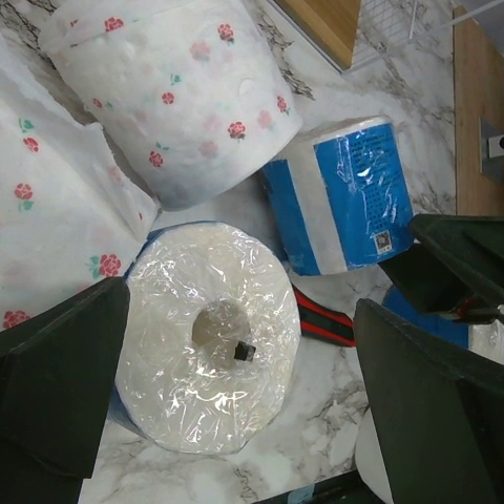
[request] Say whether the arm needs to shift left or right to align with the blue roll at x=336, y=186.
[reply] right
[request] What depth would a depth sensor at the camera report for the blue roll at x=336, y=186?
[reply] ~28.7 cm
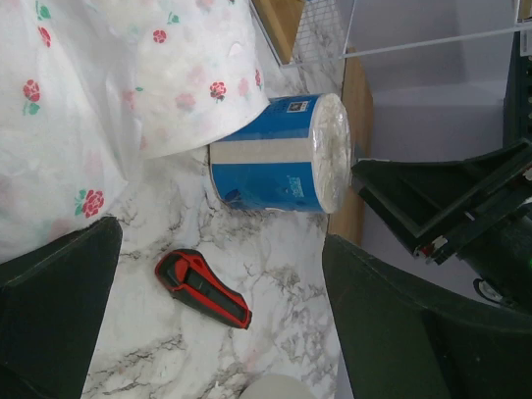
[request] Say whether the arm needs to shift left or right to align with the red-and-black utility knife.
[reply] left
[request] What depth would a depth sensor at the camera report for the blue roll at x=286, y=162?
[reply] ~31.4 cm
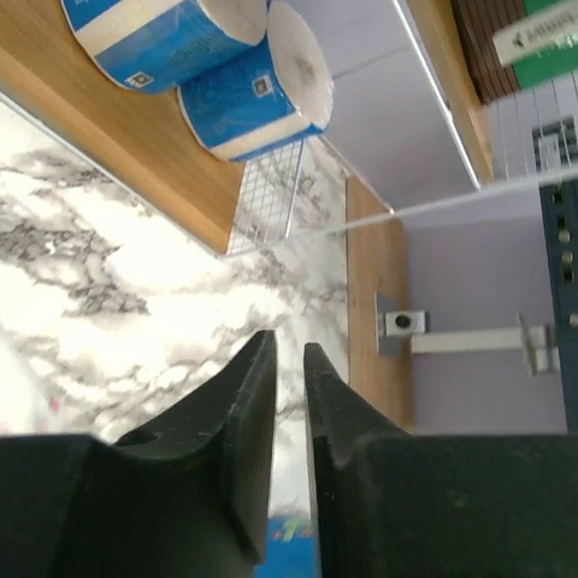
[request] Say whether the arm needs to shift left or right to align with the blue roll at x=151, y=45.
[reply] left
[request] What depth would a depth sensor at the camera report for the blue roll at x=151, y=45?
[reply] ~32.2 cm
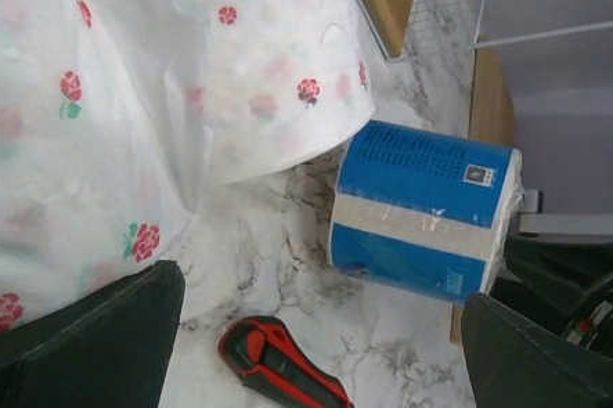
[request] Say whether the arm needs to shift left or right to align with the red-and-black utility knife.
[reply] left
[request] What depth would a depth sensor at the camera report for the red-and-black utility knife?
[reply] ~30.5 cm
